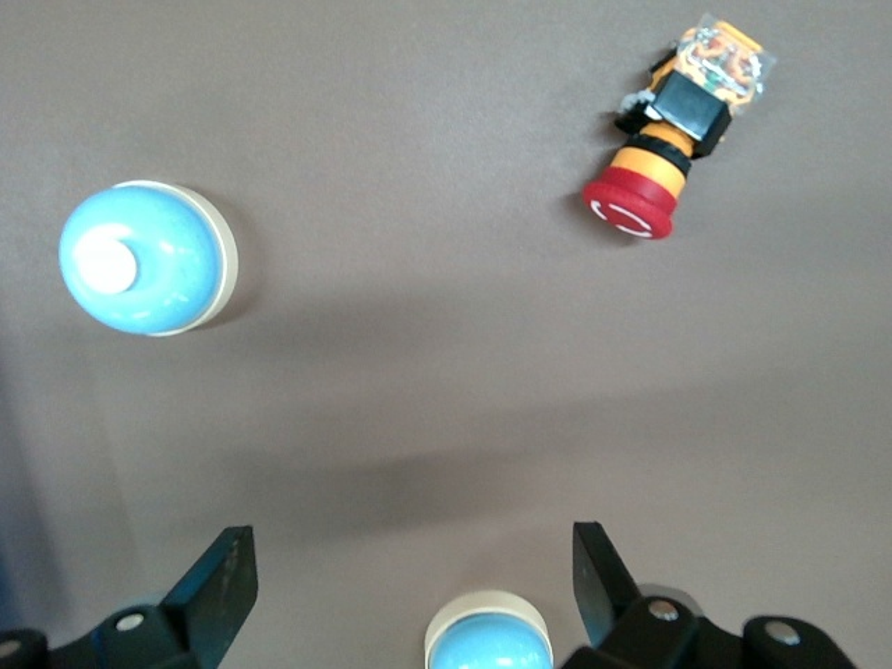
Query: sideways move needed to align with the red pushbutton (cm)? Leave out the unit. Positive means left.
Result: -7.5
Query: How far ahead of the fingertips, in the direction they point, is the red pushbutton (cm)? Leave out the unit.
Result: 4.6
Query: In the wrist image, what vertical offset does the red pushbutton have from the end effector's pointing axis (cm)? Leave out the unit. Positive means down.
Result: -10.6
